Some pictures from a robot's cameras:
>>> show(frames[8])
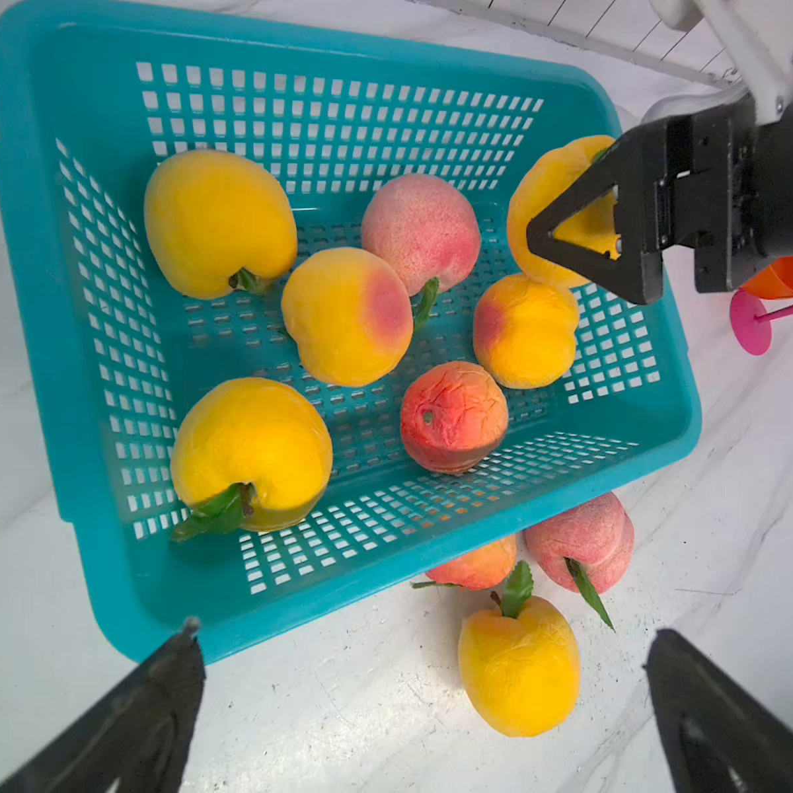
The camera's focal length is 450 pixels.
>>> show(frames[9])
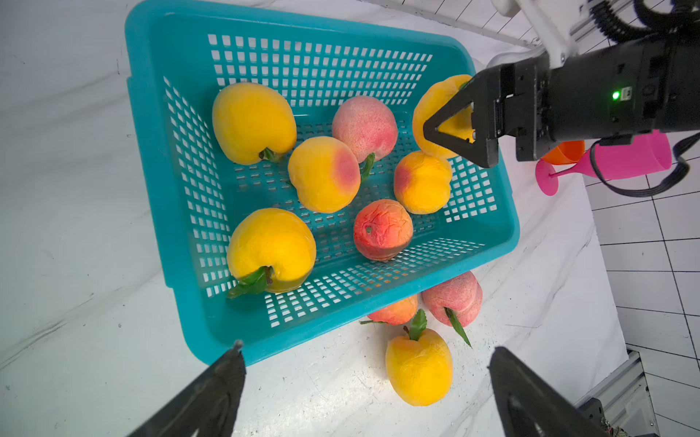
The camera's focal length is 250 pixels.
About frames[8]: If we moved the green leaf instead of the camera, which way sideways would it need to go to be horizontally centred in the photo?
Left
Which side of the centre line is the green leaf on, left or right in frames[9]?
Right
